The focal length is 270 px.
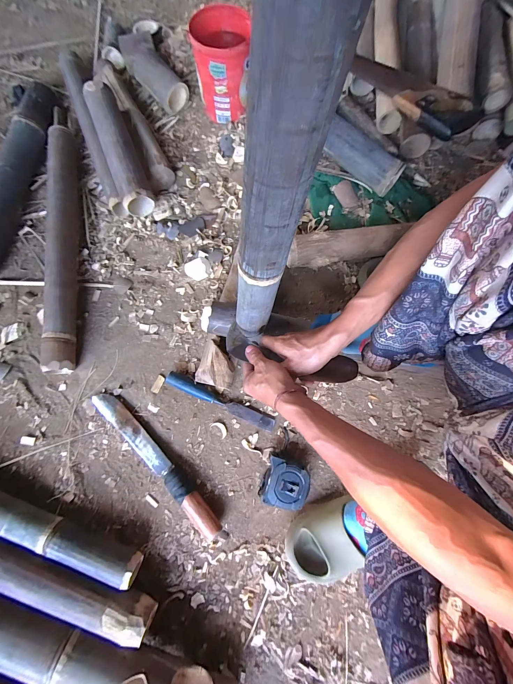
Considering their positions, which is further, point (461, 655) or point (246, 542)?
point (246, 542)

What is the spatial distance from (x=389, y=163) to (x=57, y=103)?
864mm

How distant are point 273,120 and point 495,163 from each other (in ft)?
2.796

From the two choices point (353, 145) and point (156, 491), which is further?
point (353, 145)

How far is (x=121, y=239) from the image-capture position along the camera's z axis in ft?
2.069

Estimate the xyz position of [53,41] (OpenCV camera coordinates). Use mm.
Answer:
(-559, -827, 744)

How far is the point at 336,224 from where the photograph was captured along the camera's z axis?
0.628 meters

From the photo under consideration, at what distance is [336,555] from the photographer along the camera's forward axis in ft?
1.450

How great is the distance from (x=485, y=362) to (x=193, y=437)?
1.533 ft

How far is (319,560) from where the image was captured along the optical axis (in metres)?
0.461

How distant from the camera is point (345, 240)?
55.1 cm

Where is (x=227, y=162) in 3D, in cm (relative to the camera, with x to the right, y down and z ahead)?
(-7.4, -44.7, 67.5)

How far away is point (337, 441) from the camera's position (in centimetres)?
29.5

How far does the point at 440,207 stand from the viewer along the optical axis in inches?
12.38

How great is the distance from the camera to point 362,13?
0.121 m

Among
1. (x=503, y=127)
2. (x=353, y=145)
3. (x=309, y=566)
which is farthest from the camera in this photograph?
(x=503, y=127)

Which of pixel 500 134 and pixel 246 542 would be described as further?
pixel 500 134

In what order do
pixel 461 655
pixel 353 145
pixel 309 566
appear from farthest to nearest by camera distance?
1. pixel 353 145
2. pixel 309 566
3. pixel 461 655

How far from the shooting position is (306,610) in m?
0.465

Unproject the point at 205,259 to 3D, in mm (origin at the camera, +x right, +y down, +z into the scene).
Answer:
(-114, -185, 604)

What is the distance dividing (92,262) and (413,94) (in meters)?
0.786

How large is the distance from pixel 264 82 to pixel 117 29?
961mm

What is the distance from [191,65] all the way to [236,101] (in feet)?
0.651
